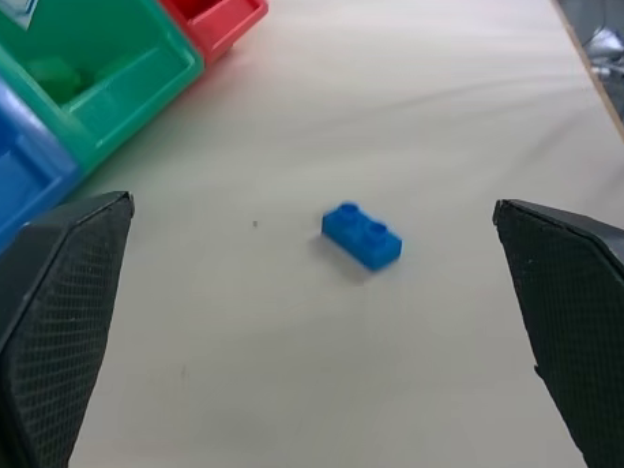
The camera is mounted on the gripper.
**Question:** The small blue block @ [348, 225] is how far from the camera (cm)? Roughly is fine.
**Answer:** 21

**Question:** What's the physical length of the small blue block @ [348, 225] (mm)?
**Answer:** 31

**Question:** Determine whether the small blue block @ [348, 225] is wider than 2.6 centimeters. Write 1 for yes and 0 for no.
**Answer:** 0

